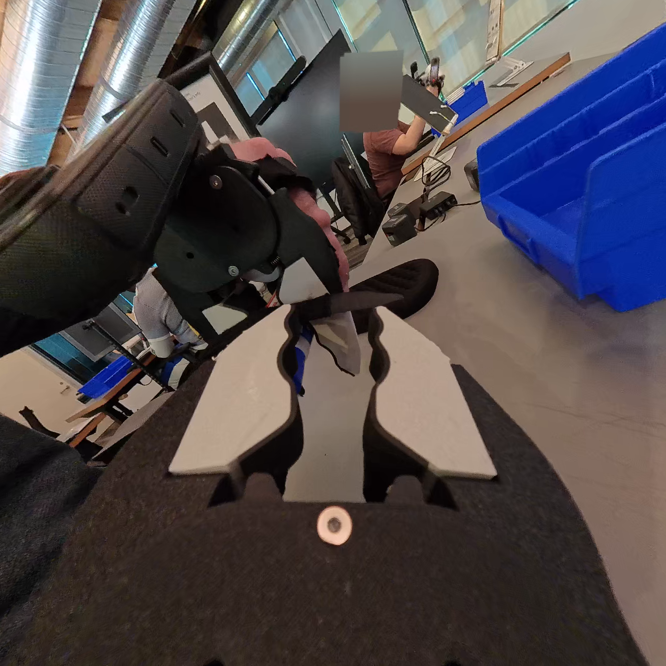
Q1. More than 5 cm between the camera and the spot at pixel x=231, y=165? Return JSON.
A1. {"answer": true}

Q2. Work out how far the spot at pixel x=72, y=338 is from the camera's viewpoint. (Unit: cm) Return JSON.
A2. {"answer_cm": 126.6}

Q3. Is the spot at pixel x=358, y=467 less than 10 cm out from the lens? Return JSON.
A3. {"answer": false}

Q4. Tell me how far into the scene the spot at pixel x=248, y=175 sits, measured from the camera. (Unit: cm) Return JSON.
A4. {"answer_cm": 12.8}

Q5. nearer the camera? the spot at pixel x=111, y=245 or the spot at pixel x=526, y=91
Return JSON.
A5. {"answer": "spot at pixel x=111, y=245"}

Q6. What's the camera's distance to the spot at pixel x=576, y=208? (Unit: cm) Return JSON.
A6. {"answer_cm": 28.9}

